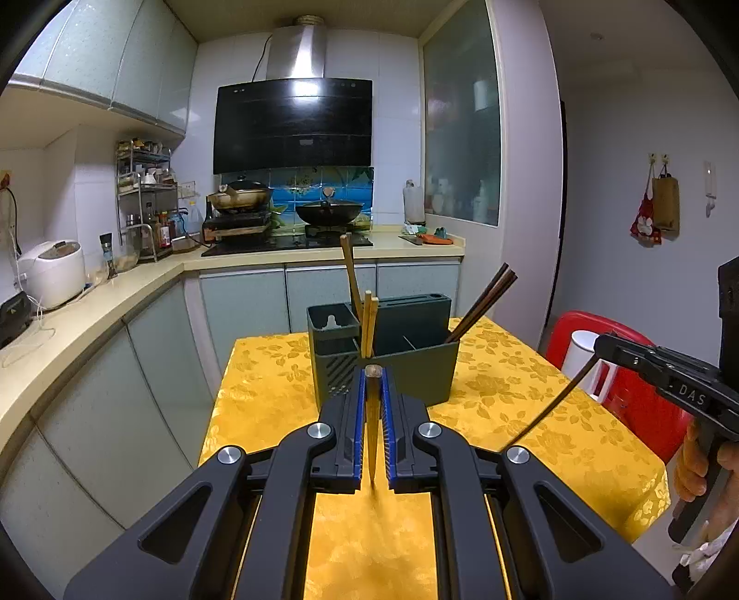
1. Depth comparison between the surface at 546,214 and the surface at 408,224: which is farther?
the surface at 408,224
2. farther from camera: the surface at 414,191 than the surface at 566,297?
no
3. Tell me the distance from the viewpoint to the surface at 523,219.
90 centimetres
4. Does the surface at 348,225 or the surface at 416,504 sit farther from the camera?
the surface at 348,225
5. Estimate how far the surface at 546,214 lies from the surface at 414,191 in the physical scene.
79 centimetres
